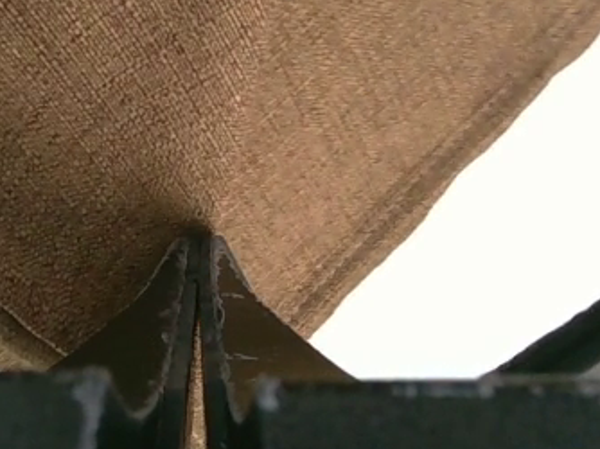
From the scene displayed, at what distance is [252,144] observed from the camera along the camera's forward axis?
14.7 centimetres

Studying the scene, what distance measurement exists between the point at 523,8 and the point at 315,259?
0.276 feet

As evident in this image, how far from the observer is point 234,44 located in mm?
129

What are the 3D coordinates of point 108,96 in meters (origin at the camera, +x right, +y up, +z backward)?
(-0.033, 0.022, -0.119)

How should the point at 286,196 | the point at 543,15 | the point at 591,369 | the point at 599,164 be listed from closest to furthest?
the point at 286,196, the point at 543,15, the point at 599,164, the point at 591,369

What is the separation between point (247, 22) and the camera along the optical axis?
0.128m

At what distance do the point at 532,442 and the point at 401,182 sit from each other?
0.155 metres

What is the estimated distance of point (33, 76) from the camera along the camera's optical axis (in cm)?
10.8

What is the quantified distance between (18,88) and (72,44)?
0.012 m

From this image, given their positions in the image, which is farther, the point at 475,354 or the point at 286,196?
the point at 475,354

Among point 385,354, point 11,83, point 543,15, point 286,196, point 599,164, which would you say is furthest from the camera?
point 599,164

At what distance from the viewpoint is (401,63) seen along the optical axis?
0.547 feet

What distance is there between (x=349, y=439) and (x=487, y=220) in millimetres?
202

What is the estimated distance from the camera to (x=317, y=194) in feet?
0.559

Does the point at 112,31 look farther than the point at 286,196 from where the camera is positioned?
No

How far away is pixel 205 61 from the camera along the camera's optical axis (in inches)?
5.00

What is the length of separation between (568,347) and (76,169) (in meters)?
0.269

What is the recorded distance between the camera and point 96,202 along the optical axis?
0.128 metres

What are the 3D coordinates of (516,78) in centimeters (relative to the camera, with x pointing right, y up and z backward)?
(5.9, 4.0, -19.8)

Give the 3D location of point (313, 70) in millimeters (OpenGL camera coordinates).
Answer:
(3, 33, -150)

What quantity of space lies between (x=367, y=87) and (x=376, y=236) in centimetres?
4.5

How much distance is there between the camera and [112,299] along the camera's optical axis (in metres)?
0.141
